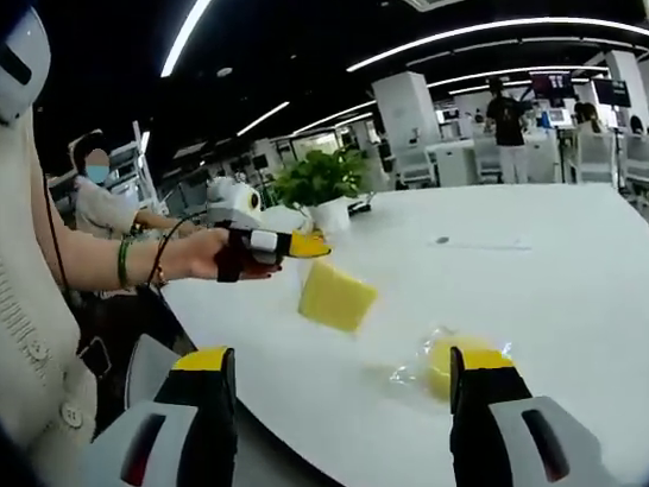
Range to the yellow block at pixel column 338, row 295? Close to 303 mm.
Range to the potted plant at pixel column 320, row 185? Close to 829 mm.
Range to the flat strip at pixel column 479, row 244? Close to 552 mm.
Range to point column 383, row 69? Close to 4482 mm.
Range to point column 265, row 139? Close to 5743 mm.
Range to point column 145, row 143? Close to 3565 mm.
